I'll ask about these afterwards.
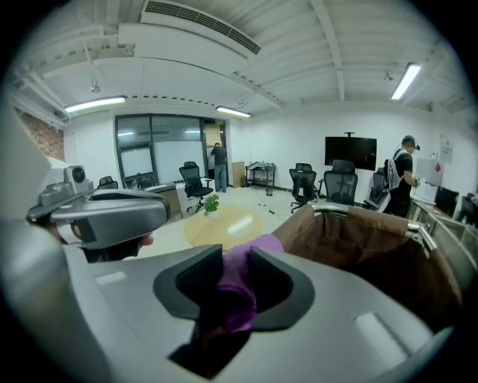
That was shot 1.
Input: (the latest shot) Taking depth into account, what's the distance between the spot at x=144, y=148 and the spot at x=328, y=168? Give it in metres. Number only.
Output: 4.70
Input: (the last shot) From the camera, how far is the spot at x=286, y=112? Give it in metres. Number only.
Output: 2.64
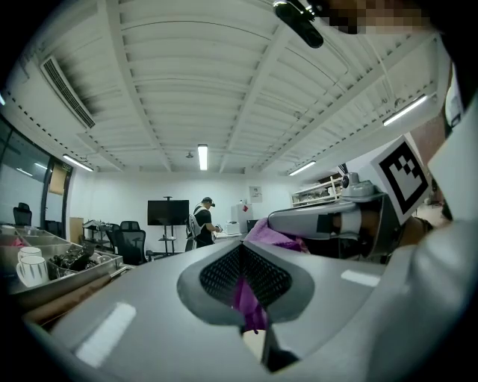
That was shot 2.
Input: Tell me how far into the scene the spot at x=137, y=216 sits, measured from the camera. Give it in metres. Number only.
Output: 2.73
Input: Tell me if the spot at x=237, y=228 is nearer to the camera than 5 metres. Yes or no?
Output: Yes.
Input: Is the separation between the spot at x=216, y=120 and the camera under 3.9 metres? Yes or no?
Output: Yes.
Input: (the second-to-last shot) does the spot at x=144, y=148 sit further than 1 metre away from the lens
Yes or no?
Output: Yes.
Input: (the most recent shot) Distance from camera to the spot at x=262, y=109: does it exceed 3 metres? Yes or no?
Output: No.
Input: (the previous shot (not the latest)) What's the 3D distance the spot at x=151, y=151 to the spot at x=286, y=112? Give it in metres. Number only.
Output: 3.84
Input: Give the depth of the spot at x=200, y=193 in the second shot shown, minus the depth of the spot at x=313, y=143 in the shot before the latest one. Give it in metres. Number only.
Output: 1.18
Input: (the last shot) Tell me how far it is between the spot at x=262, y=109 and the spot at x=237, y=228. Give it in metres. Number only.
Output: 2.63
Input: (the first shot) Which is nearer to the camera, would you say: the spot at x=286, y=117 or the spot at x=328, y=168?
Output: spot at x=328, y=168
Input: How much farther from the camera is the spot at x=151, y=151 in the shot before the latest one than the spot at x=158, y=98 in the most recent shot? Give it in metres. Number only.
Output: 1.17
